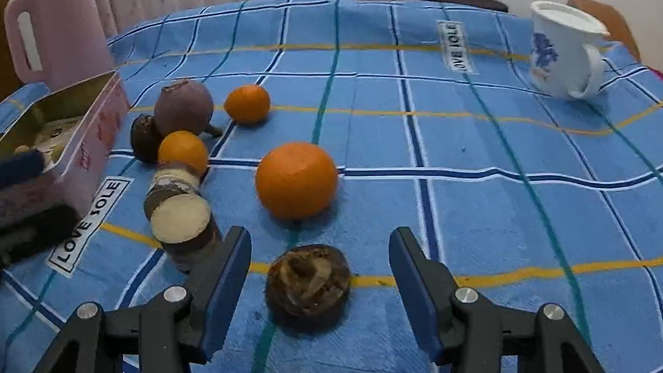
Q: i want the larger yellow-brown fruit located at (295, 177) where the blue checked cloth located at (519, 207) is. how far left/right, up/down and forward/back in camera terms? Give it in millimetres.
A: Right: 135 mm, down: 20 mm, back: 3 mm.
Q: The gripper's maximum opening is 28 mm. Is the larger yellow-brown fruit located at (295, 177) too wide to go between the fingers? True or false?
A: True.
